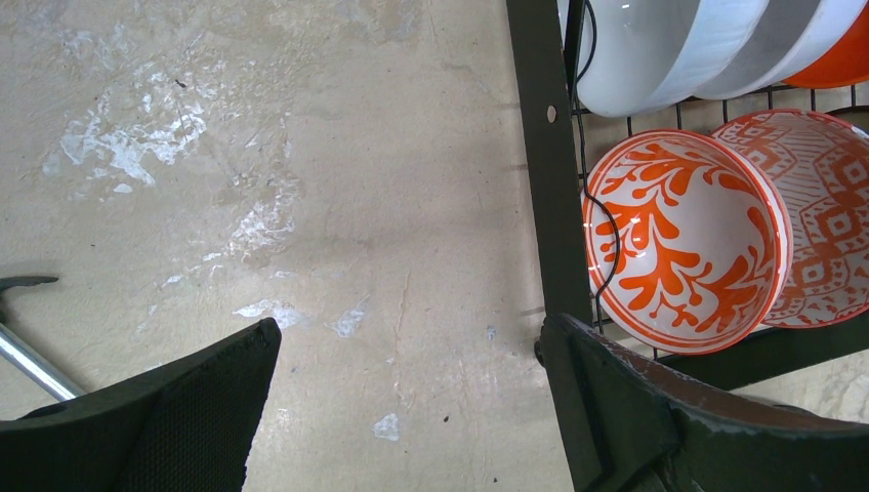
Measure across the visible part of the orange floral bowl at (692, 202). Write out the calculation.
Real size ≈ 10.9 cm
Edges: (687, 131), (687, 353)
Size in pixels = 353 − 131 = 222 px
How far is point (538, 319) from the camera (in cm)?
28.4
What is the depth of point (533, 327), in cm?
28.4
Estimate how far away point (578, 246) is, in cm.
20.8
